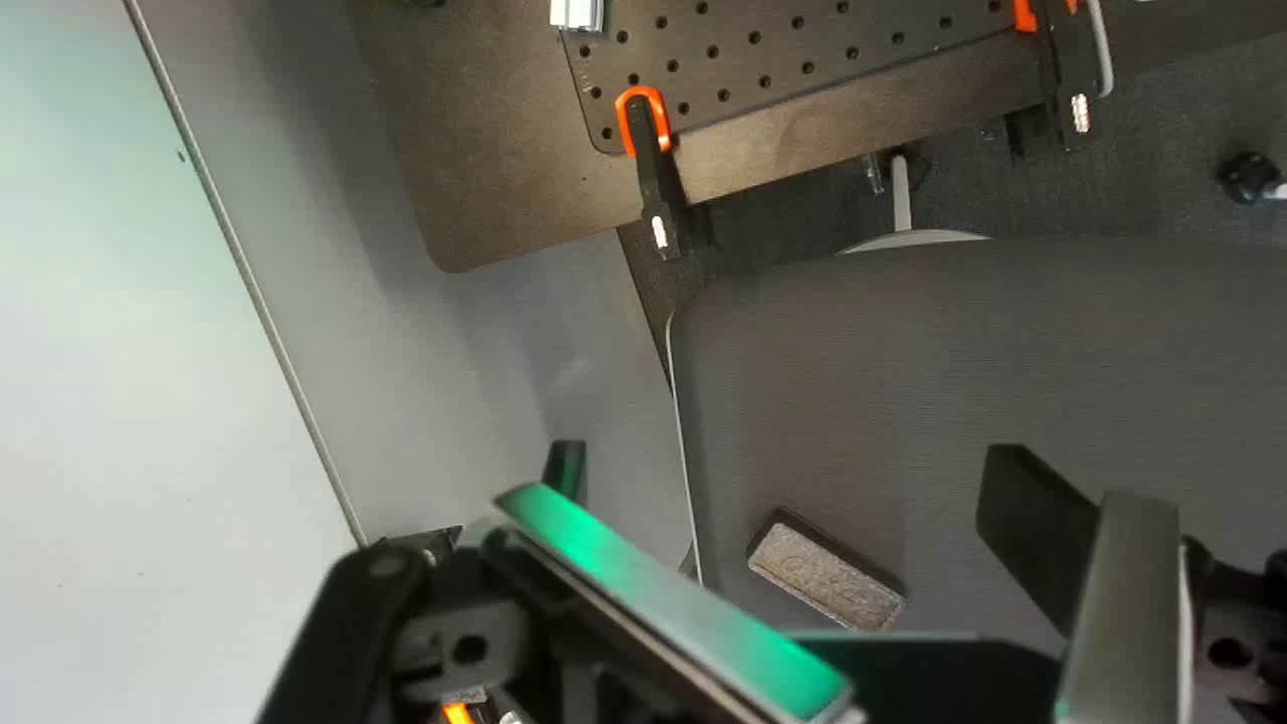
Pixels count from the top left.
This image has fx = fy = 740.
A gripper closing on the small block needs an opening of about 5.9 cm.
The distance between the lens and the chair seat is 56.9 cm.
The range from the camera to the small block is 61.2 cm.
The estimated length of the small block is 13.3 cm.
